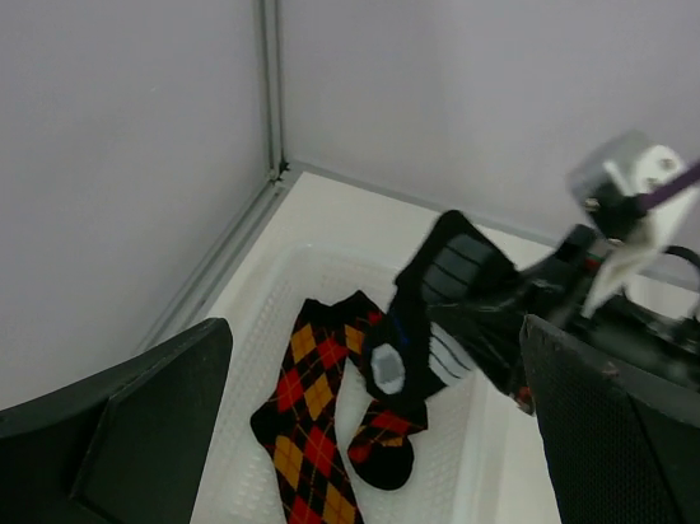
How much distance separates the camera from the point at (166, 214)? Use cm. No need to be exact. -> 63
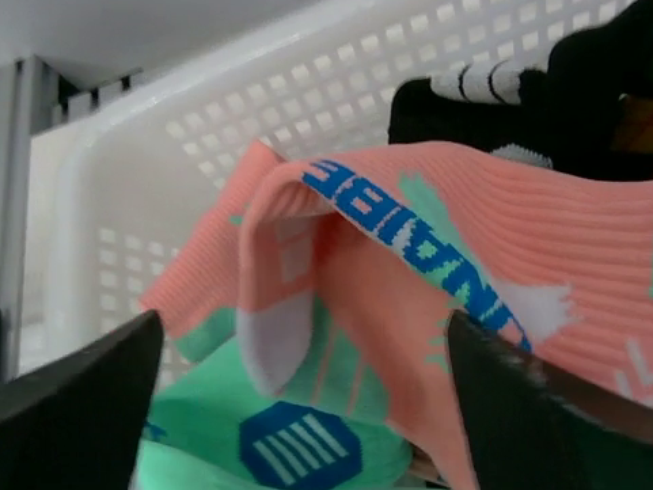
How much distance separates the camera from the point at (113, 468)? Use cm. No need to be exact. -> 11
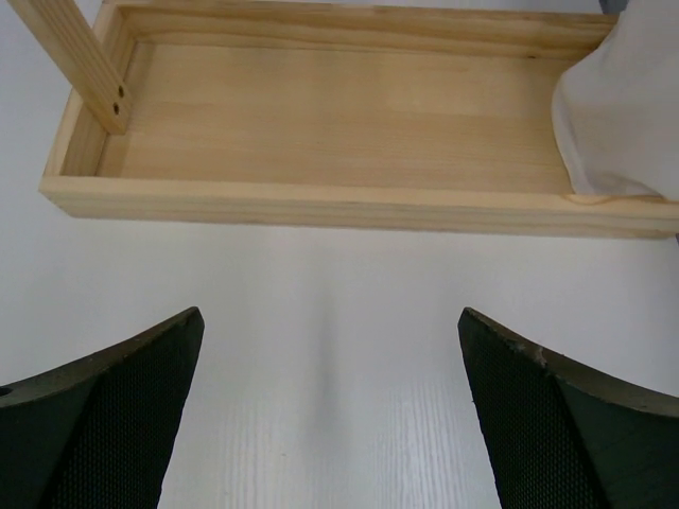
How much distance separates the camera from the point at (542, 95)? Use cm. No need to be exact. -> 45
